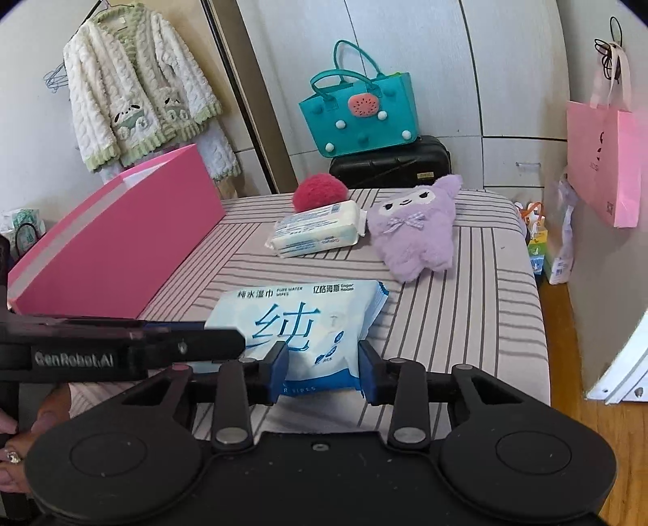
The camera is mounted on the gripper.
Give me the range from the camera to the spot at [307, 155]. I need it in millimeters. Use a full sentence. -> Relative to the camera, the spot at [307, 155] sits at a depth of 1040 mm.
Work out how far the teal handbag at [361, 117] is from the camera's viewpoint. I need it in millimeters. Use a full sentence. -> Along the camera's viewing axis, the teal handbag at [361, 117] is 719 mm out.
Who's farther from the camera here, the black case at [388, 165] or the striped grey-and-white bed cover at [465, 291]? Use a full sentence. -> In this photo, of the black case at [388, 165] and the striped grey-and-white bed cover at [465, 291], the more distant one is the black case.
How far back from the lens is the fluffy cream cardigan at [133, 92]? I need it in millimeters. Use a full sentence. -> The estimated depth of the fluffy cream cardigan at [133, 92] from the camera is 730 mm.
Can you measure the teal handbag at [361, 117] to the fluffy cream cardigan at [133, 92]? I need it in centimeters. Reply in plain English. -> Straight-line distance, the teal handbag at [361, 117] to the fluffy cream cardigan at [133, 92]: 77 cm.
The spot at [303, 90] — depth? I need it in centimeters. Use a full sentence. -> Seen from the camera, the spot at [303, 90] lies at a depth of 87 cm.
